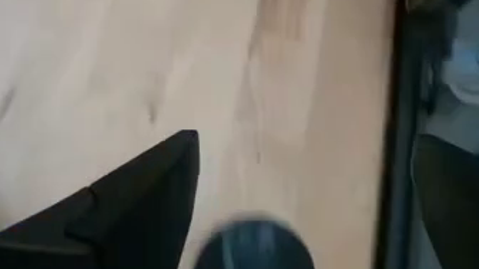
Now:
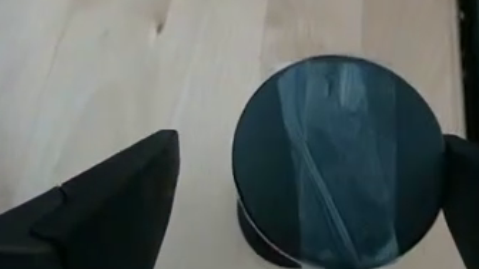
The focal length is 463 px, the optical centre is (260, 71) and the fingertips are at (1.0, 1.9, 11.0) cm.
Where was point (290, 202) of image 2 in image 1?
out of view
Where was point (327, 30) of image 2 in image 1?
[281, 127]
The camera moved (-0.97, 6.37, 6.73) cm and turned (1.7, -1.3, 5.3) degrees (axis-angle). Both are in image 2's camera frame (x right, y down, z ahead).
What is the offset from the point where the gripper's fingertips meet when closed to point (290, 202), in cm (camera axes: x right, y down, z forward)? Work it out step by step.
Same point in image 1: out of view, so can't triangulate
Depth ≈ 9.8 cm
Right of the camera = (x - centre x) · depth / focal length = (290 - 260) · 9.8 / 463 = 0.6 cm
Down from the camera = (y - centre y) · depth / focal length = (202 - 71) · 9.8 / 463 = 2.8 cm
Offset = (right, down, depth) - fingertips = (0.6, 2.8, 9.8) - (1.0, 1.9, 11.0) = (-0.4, 0.9, -1.2) cm
Between the fingers? yes
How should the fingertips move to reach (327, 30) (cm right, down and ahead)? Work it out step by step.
Same point in image 1: (281, 127)
Lens distortion: small
Corrected for the turn = (281, 127) rotated by (-1.7, 1.3, -5.3) degrees = (297, 138)
Parallax in y = 138 - 30 = 108 px
Pixels from centre = 138 - 71 = 67 px
Depth = (focal length · move down - pixels from centre · move ahead) / parallax = (463 · 6.37 - 67 · 6.73) / 108 = (2949.31 - 450.91) / 108 = 2498.4 / 108 = 23.1 cm
Right of the camera = (x - centre x) · depth / focal length = (327 - 260) · 23.1 / 463 = 3.3 cm
Down from the camera = (y - centre y) · depth / focal length = (30 - 71) · 23.1 / 463 = -2.0 cm
Offset = (right, down, depth) - fingertips = (3.3, -2.0, 23.1) - (1.0, 1.9, 11.0) = (2.3, -3.9, 12.1) cm
Between the fingers? no
